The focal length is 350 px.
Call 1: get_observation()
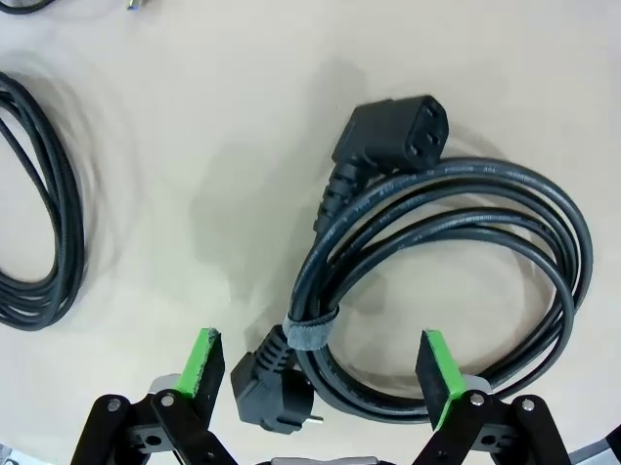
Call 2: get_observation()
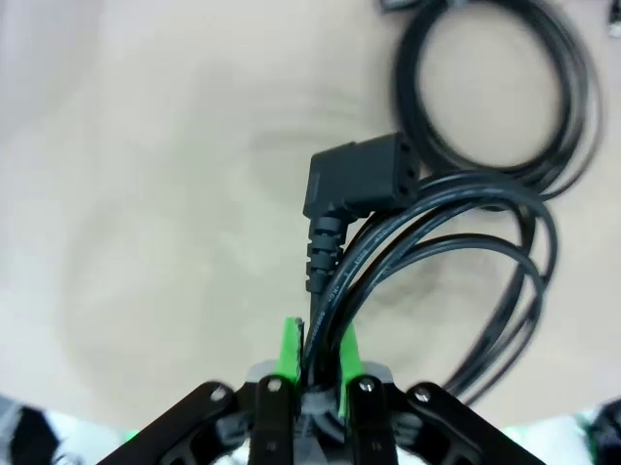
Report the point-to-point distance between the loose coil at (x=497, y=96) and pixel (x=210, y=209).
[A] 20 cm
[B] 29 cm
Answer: A
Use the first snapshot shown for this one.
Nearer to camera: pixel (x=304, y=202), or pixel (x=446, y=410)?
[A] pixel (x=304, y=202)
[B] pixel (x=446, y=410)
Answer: B
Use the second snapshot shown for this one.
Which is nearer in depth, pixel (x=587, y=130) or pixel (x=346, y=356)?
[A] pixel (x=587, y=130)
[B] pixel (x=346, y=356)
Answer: B
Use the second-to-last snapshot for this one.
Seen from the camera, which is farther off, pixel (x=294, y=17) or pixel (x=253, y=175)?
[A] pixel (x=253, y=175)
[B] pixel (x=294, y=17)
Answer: A
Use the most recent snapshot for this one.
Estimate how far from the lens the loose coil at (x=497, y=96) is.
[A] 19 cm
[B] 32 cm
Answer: A
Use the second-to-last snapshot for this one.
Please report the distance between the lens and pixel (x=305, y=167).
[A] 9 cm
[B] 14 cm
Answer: B
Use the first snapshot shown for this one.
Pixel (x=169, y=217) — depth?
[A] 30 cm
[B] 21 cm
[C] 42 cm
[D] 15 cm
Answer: D
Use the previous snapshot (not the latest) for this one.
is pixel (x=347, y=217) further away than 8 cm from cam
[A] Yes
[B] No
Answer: A
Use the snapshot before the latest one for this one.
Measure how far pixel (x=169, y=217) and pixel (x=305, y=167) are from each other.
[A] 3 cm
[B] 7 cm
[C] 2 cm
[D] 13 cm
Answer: B
